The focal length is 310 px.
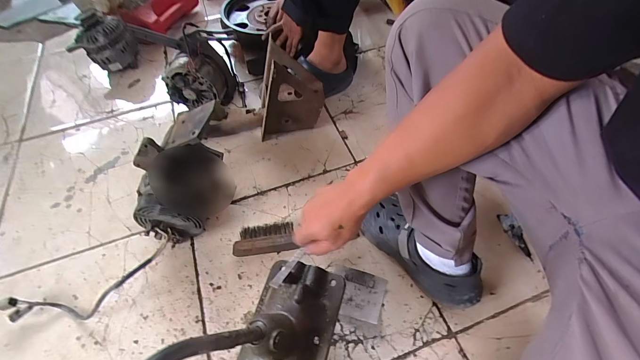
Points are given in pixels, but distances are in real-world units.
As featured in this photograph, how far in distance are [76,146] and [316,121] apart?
2.074 ft

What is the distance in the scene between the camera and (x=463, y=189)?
0.441m

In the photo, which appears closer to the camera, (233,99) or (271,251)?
(271,251)

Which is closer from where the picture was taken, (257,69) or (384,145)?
(384,145)

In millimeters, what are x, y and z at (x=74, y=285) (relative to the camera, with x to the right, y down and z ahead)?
(-476, 206, 605)

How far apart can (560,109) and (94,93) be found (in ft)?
4.008

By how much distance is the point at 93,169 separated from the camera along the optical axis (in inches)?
30.33

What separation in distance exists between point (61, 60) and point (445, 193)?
1.125 meters

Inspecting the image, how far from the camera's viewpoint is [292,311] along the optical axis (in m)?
0.449

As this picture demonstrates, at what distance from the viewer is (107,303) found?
58.6cm

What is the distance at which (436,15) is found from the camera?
323 millimetres

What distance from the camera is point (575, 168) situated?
286 millimetres

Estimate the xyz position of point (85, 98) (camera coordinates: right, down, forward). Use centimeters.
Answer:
(-77.0, -26.7, 102.1)

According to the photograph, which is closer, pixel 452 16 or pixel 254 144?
pixel 452 16

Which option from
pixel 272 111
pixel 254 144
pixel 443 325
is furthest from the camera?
pixel 254 144

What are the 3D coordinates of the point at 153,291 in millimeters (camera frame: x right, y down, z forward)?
(-317, 213, 594)

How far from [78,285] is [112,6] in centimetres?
87.3

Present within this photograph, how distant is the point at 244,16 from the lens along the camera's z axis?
97.6 centimetres

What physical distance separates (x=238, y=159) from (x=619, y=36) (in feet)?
2.272

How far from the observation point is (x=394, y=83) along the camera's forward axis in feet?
1.332

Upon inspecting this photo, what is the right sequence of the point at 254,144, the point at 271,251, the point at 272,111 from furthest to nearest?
the point at 254,144 → the point at 272,111 → the point at 271,251

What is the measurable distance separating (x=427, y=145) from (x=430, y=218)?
0.182 metres

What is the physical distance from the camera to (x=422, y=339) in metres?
0.536
